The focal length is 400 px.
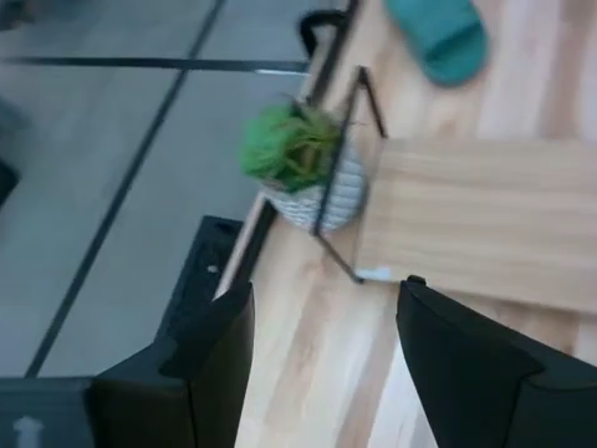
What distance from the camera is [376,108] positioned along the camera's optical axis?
0.517 metres

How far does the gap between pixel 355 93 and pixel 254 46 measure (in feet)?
6.274

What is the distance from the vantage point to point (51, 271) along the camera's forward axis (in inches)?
80.20

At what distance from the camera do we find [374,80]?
672 mm

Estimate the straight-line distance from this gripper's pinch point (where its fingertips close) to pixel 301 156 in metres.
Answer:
0.383

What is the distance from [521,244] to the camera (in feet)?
1.483

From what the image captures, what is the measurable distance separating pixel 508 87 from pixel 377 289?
0.345m

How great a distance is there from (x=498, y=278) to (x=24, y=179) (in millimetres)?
2809

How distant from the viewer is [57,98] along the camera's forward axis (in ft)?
8.806

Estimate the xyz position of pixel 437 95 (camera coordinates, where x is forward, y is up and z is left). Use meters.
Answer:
(0.619, 0.196, -0.210)

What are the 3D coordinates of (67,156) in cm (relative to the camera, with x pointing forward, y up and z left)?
(237.9, 41.0, 139.5)

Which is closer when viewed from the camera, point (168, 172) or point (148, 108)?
point (168, 172)

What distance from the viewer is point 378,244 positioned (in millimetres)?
509

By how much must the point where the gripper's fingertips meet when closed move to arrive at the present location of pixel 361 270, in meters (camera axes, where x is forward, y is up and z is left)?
(0.394, -0.038, -0.071)

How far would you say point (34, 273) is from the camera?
2.086 meters

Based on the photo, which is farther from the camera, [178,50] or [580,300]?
[178,50]

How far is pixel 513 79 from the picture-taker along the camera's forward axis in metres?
0.586

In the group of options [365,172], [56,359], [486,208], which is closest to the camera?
[486,208]

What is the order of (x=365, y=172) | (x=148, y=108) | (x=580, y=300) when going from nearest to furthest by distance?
(x=580, y=300) → (x=365, y=172) → (x=148, y=108)

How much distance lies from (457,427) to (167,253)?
184.0 cm

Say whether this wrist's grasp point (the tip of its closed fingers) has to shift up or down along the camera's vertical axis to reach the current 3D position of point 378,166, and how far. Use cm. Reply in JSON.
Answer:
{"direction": "up", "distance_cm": 9.9}

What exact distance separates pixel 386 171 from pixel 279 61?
5.558 feet

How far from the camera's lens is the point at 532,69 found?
0.582 m

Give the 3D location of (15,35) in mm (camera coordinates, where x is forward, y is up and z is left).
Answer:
(3298, 1589, 2387)

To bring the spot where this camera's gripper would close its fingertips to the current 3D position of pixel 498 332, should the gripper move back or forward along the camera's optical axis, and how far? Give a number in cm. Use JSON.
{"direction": "back", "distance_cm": 3.4}

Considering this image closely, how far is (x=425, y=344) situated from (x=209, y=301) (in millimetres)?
878

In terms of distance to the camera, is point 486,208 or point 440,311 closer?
point 440,311
